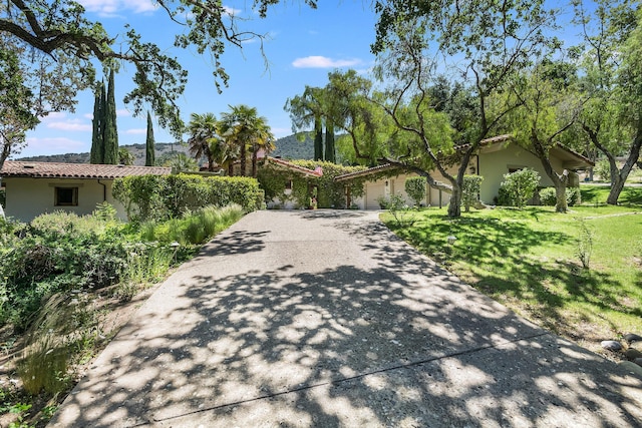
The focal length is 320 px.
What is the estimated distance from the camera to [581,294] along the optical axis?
16.2 ft

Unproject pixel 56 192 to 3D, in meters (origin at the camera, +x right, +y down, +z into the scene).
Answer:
(-17.19, -1.37, 20.78)

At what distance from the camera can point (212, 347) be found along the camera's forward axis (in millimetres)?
3484

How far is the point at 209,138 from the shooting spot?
1089 inches

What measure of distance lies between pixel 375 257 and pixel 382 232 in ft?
10.1

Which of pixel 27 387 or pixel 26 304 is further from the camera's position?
pixel 26 304

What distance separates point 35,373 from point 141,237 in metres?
5.46

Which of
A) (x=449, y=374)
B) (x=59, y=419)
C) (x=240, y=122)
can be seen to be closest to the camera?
(x=59, y=419)

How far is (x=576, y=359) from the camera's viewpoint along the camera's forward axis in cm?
329

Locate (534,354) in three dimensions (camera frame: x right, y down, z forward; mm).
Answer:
(2251, 1483, 3375)

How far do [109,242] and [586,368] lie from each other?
24.1ft

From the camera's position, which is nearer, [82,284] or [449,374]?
[449,374]

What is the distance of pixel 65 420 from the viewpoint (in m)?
2.46

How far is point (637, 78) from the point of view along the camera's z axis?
1157 cm

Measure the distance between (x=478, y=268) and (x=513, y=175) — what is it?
1019 cm

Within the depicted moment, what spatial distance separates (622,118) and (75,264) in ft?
69.6

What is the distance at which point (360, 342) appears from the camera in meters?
3.59

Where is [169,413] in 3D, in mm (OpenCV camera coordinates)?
(-1196, 1571, 2516)

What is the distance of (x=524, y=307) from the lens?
4570 millimetres

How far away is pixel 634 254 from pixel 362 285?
19.5ft

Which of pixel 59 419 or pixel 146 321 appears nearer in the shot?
pixel 59 419

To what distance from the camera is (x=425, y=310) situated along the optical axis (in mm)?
4438

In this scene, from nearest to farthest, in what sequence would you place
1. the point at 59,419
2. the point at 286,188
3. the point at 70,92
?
1. the point at 59,419
2. the point at 70,92
3. the point at 286,188
